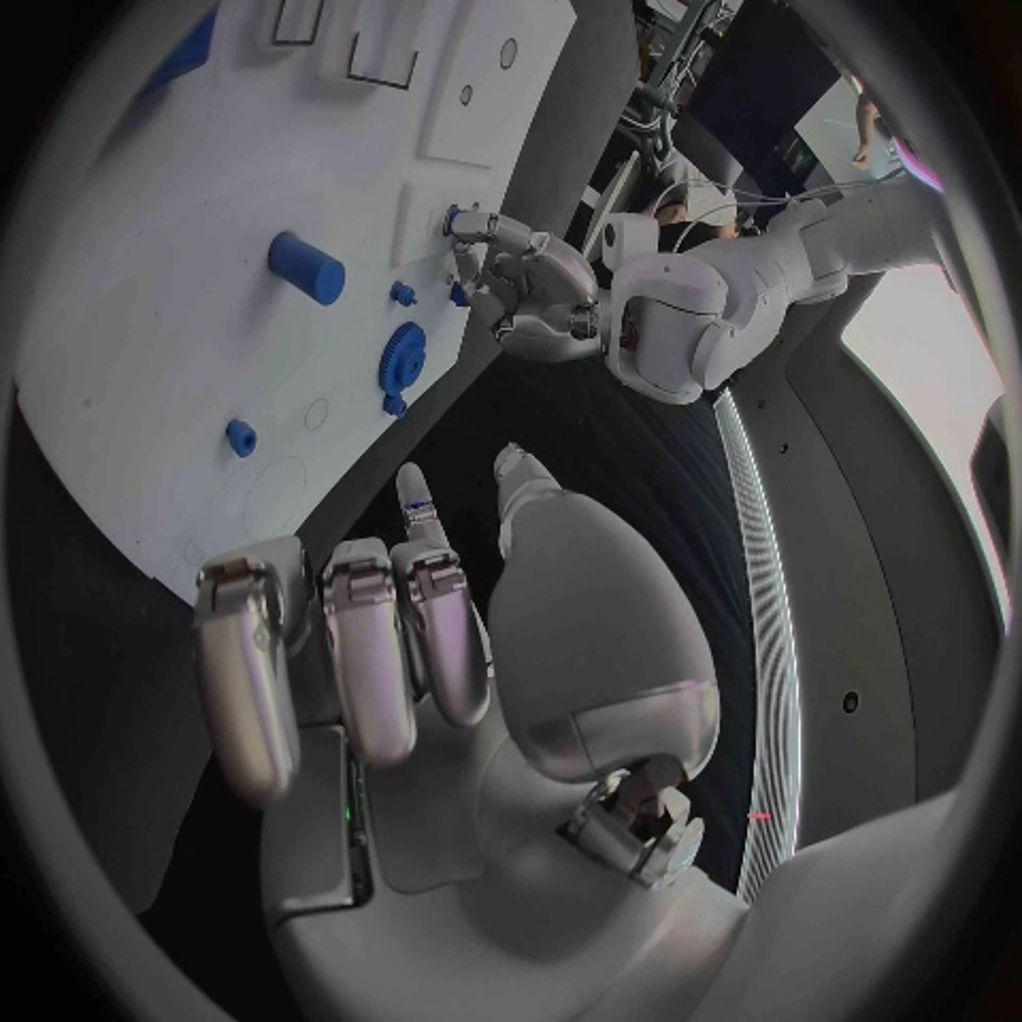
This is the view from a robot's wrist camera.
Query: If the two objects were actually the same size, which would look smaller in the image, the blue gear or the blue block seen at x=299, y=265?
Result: The blue gear.
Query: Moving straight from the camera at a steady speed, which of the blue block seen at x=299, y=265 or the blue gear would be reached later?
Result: The blue gear.
